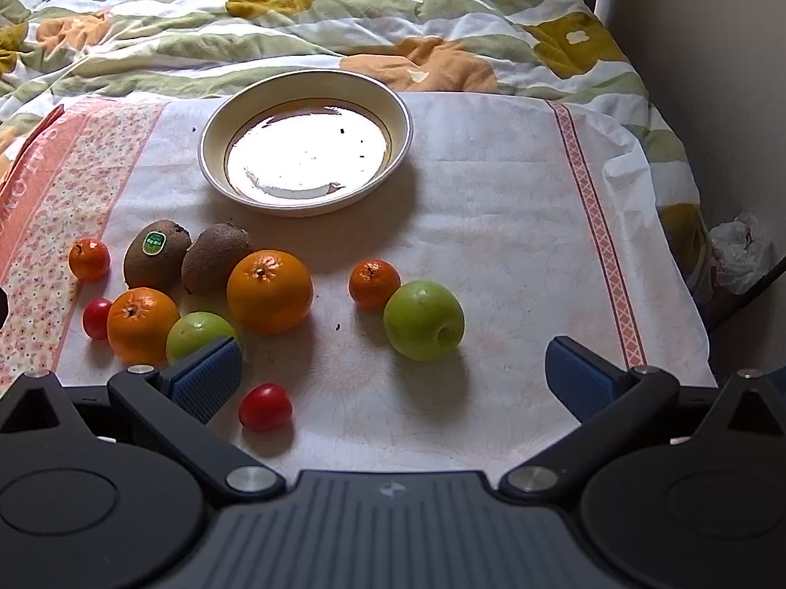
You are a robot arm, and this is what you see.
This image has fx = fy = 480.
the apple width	5 cm
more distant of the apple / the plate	the plate
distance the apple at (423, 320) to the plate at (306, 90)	31 cm
